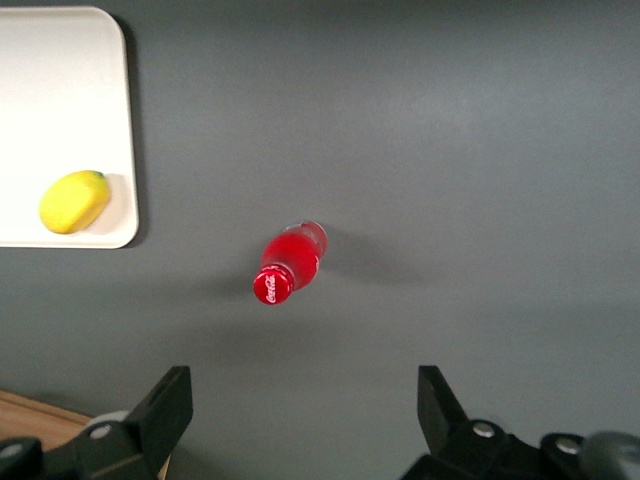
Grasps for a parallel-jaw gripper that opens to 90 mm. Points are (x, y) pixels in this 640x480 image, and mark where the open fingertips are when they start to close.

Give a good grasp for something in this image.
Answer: [[45, 187], [116, 219]]

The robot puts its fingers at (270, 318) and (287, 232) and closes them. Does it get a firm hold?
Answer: Yes

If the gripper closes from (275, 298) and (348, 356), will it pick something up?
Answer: No

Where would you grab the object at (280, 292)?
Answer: [[247, 238], [317, 303]]

